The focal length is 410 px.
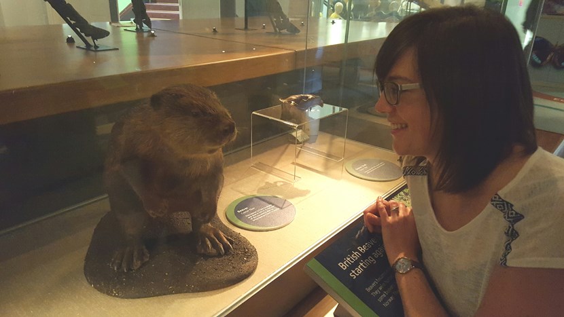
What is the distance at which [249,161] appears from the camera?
1945 millimetres

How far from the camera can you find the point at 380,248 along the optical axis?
1.09m

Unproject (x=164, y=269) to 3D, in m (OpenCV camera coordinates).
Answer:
(-0.32, 0.30, 1.11)

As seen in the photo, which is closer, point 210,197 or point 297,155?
point 210,197

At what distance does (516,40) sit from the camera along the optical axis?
0.75 metres

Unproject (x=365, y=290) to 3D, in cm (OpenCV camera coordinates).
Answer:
(19, 31, 97)

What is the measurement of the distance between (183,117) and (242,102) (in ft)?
2.93

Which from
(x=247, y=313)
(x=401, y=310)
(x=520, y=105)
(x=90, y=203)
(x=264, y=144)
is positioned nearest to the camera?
(x=520, y=105)

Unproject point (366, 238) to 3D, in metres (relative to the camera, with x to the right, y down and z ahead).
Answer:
(0.23, 0.22, 1.12)

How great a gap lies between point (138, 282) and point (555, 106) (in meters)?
2.04

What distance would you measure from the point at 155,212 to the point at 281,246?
0.44 m

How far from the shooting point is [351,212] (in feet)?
5.09

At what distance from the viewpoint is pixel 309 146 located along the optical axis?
2084 millimetres

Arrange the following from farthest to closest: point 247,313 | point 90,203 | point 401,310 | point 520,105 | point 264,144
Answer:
point 264,144
point 90,203
point 247,313
point 401,310
point 520,105

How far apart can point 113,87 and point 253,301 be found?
2.34 feet

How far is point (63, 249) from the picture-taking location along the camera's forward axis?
1242 millimetres

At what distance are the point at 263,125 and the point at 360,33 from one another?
0.71 meters

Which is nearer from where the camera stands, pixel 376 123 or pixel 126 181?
pixel 126 181

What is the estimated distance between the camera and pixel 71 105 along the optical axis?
1111mm

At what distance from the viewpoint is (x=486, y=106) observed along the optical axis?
743mm

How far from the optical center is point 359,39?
210 centimetres

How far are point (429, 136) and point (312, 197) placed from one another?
2.86ft

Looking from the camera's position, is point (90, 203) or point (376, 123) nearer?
point (90, 203)
